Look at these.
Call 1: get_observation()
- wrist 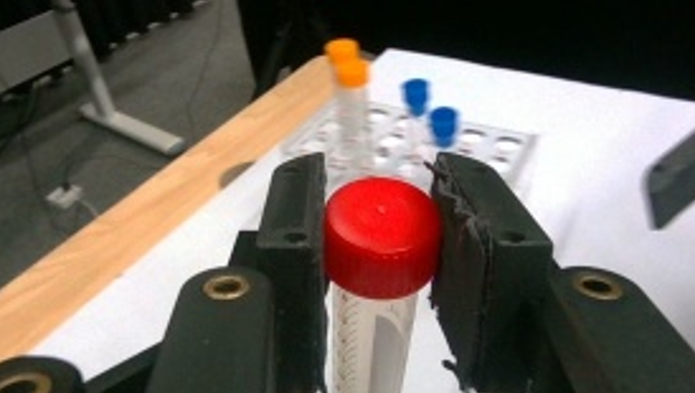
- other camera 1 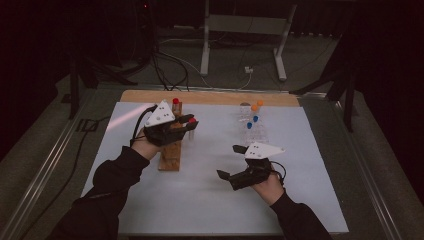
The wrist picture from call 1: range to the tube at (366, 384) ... 11 cm
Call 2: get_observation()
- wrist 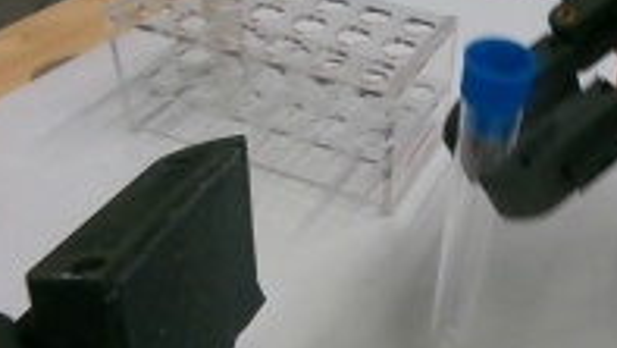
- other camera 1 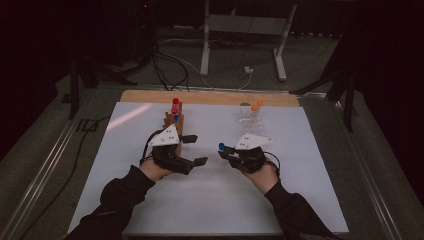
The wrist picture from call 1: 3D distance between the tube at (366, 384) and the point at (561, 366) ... 5 cm
